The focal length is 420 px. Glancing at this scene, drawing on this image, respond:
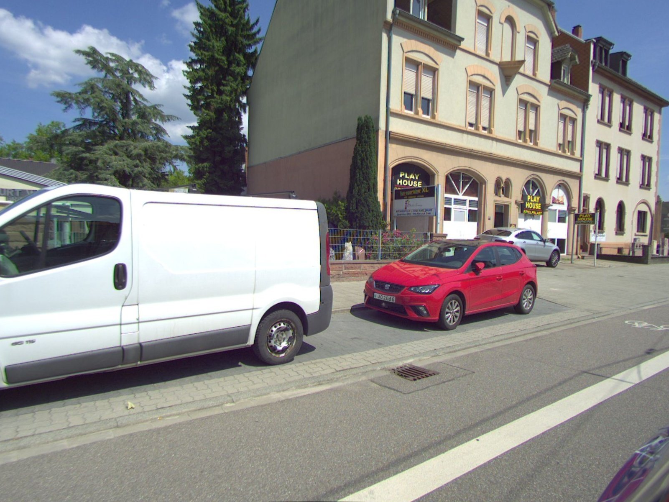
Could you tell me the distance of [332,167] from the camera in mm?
18305

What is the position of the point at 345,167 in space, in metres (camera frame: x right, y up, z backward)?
(0.46, 3.41, -17.56)

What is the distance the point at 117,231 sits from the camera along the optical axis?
3.69 m

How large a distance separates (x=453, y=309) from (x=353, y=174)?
361 inches

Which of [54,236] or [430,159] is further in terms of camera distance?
[430,159]

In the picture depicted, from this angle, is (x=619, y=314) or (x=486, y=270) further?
(x=619, y=314)

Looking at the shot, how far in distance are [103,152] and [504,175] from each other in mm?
46438

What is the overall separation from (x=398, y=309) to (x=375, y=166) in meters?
9.07

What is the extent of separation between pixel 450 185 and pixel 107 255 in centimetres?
1713

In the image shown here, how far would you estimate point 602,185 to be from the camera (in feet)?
87.5

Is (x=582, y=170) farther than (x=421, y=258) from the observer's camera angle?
Yes

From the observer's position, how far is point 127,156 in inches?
2073

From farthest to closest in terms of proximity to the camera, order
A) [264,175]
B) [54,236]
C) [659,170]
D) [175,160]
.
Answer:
[175,160] → [659,170] → [264,175] → [54,236]

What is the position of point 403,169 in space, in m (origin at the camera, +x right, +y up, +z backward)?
(2.79, 3.20, -17.00)

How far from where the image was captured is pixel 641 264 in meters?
22.1

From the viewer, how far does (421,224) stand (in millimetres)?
18583

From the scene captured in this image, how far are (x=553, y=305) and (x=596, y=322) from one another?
1.48m

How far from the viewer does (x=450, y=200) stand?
18.9 metres

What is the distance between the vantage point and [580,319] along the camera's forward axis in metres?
8.27

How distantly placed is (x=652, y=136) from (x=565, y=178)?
12493 mm

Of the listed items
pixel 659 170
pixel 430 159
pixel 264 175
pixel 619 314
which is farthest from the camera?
pixel 659 170

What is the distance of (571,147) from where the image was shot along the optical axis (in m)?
24.8

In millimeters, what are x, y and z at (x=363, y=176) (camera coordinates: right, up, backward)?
(1046, 2607, -15109)
